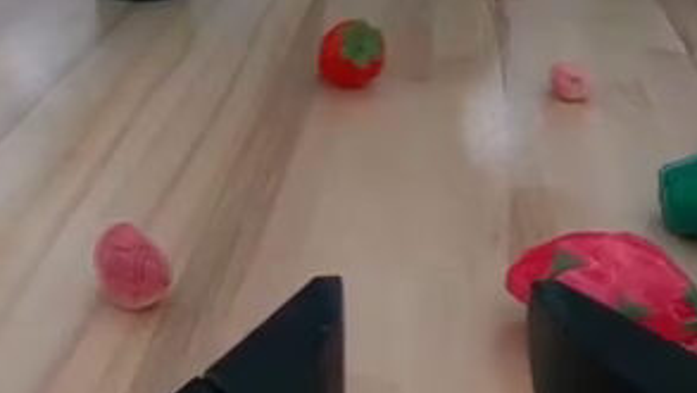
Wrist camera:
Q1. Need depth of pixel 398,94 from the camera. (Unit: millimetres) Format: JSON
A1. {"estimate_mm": 461}

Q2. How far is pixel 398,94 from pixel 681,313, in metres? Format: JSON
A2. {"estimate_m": 0.239}

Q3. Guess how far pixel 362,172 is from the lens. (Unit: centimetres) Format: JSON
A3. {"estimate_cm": 38.3}

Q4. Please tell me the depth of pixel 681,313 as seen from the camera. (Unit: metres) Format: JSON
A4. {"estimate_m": 0.262}

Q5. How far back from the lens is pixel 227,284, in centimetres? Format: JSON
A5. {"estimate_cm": 30.9}

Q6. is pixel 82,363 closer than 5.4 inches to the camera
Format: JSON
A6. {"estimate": false}

